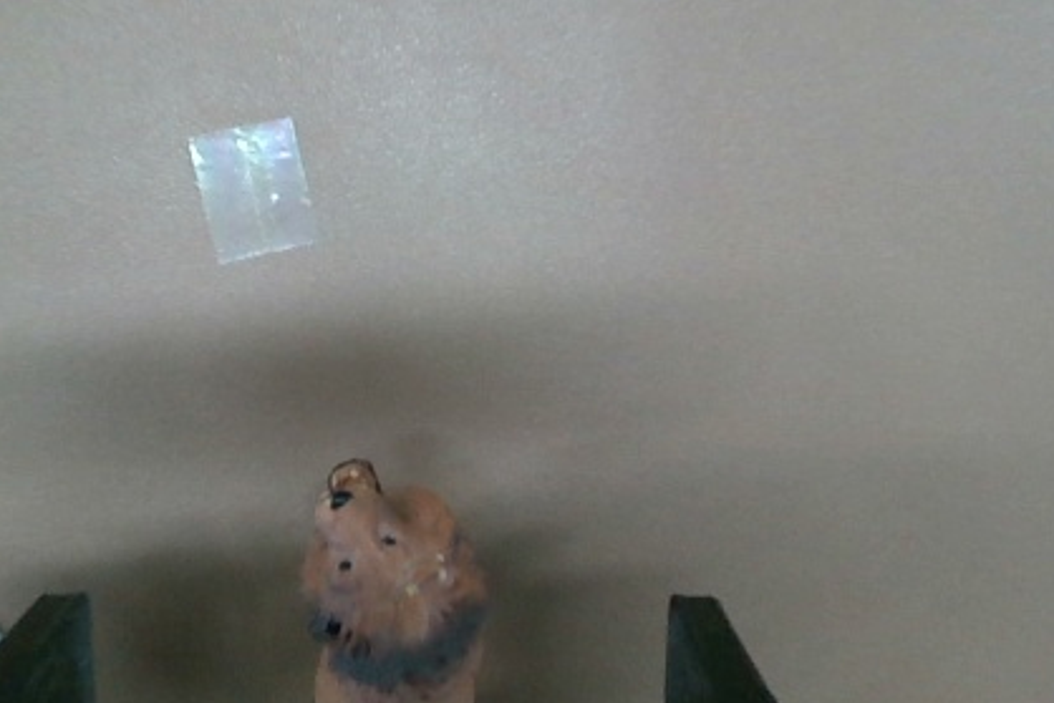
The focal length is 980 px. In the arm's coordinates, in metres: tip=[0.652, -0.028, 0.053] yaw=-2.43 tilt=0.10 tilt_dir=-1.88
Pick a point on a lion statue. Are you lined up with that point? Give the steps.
Lion statue: at (387, 668)
Where the gripper would land: (382, 619)
Offset right in the image ≈ 0.001 m
Offset up in the image ≈ -0.006 m
Image right, in the arm's axes = (cos(yaw), sin(yaw)) = (cos(-2.43), sin(-2.43)) = (-0.757, -0.653)
Image up, in the arm's axes = (-sin(yaw), cos(yaw)) = (0.653, -0.757)
Move = offset right × image right + offset up × image up = 0.001 × (-0.757, -0.653) + (-0.006) × (0.653, -0.757) = (-0.005, 0.004) m
New position = tip + move = (0.652, -0.028) + (-0.005, 0.004) = (0.647, -0.024) m
Distance to move = √((-0.005)² + 0.004²) = 0.006 m
Lined up (within 0.02 m)? 0.006 < 0.02, so yes
